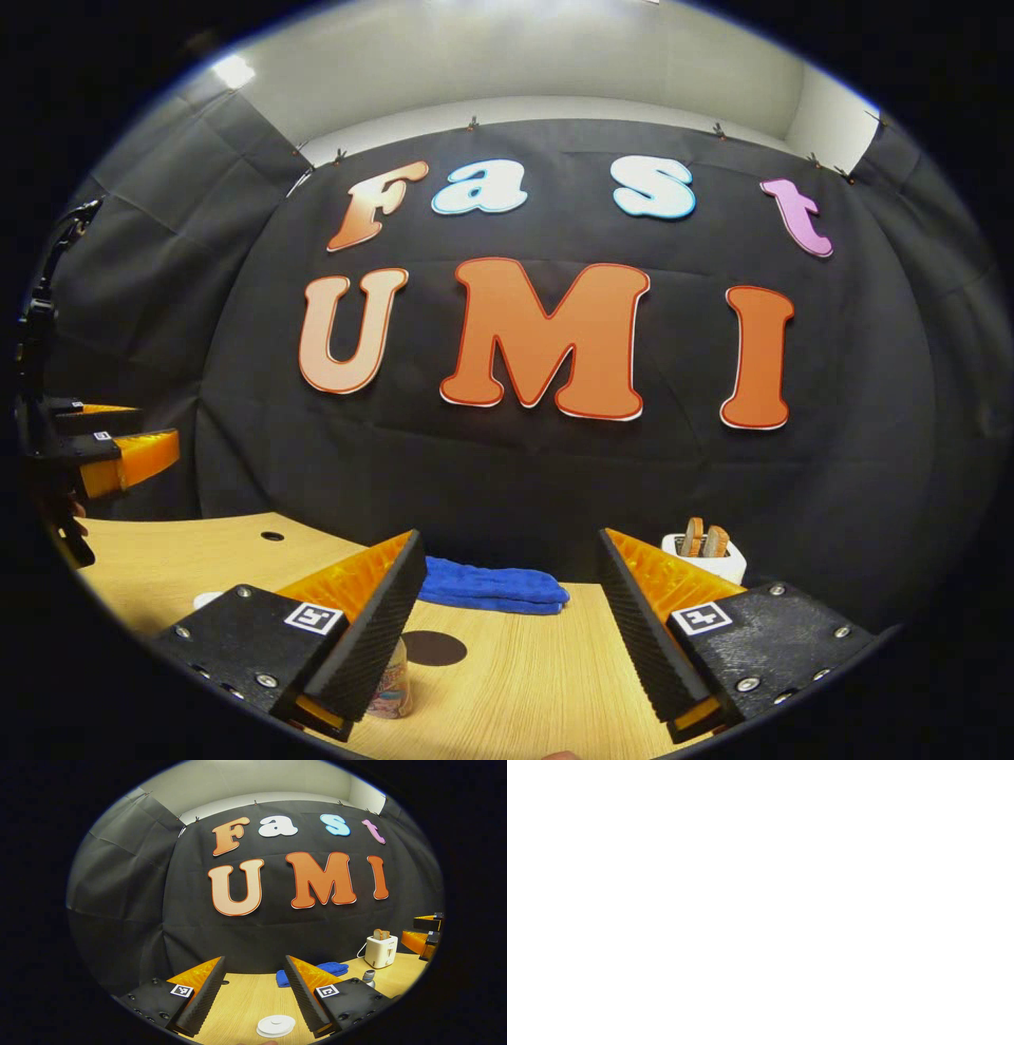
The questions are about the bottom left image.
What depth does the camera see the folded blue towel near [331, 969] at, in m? About 0.435 m from the camera.
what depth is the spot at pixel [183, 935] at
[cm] 64.4 cm.
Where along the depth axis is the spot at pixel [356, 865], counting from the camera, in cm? That's 48.4 cm.
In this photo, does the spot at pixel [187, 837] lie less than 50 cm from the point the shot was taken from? no
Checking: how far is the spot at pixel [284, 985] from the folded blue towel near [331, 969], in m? ~0.229 m
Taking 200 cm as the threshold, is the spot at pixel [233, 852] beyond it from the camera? no
